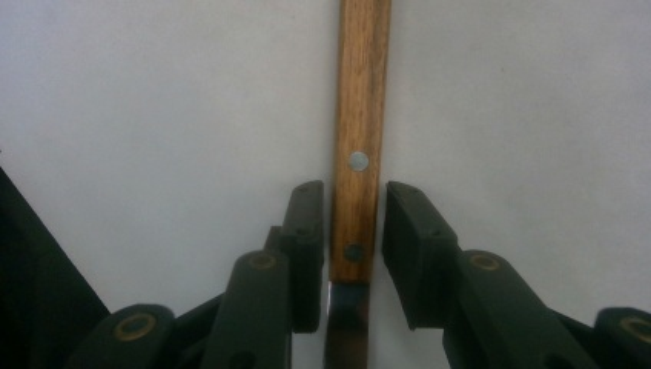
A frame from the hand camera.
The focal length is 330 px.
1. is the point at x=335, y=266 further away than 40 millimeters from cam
yes
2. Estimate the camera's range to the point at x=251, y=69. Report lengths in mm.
The camera is 114 millimeters from the point at x=251, y=69.
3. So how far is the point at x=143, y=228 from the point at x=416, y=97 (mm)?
Around 103 millimeters.
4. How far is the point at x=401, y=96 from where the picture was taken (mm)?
The camera is 113 millimeters from the point at x=401, y=96.
